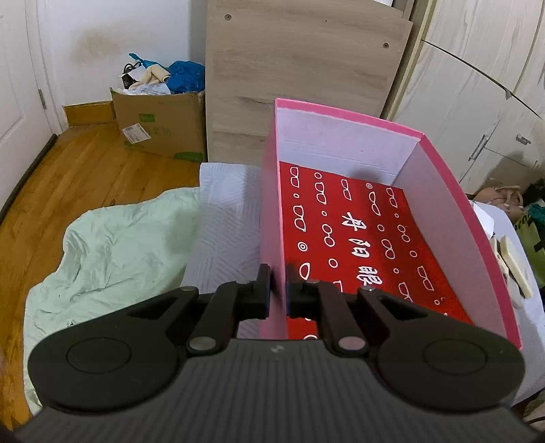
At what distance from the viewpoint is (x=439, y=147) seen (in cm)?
62.4

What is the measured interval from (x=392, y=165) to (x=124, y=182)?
0.822 m

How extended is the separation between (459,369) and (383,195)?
30.1cm

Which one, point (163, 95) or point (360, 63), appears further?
point (163, 95)

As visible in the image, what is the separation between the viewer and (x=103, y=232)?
57.3 centimetres

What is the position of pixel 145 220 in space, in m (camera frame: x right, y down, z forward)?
(-0.367, 0.028, 0.651)

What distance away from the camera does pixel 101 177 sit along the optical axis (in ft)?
2.547

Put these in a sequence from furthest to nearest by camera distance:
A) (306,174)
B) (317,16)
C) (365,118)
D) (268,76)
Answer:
(268,76) > (317,16) > (306,174) > (365,118)

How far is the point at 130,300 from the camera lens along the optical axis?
501mm

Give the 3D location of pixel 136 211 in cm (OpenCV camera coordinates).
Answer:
(-40.0, 0.1, 65.2)

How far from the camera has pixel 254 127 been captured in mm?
649

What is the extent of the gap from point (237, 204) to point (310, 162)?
0.354 ft

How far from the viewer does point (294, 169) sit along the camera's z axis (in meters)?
0.314

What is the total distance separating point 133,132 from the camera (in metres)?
0.784

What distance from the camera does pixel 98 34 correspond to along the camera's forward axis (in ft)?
2.163

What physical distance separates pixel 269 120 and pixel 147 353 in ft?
2.098

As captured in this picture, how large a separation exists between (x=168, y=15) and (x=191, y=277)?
934 millimetres

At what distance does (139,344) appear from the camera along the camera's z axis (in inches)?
2.11

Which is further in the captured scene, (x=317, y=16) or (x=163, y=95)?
(x=163, y=95)

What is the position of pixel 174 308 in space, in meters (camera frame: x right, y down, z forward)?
(-0.033, 0.032, 0.074)

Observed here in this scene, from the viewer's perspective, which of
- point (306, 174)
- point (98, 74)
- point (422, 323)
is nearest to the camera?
point (422, 323)

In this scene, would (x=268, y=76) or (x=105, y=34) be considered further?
(x=105, y=34)

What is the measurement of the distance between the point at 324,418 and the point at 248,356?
2.5 centimetres
